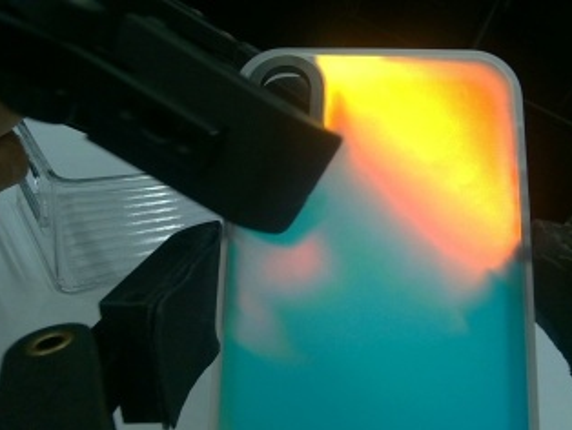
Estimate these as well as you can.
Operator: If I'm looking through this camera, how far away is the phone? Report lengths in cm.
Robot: 8.5 cm.
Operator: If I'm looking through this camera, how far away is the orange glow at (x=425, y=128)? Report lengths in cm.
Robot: 8.8 cm.
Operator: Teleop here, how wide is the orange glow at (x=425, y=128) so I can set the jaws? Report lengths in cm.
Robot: 3.6 cm.
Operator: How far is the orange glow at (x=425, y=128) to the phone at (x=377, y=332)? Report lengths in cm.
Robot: 4.6 cm.
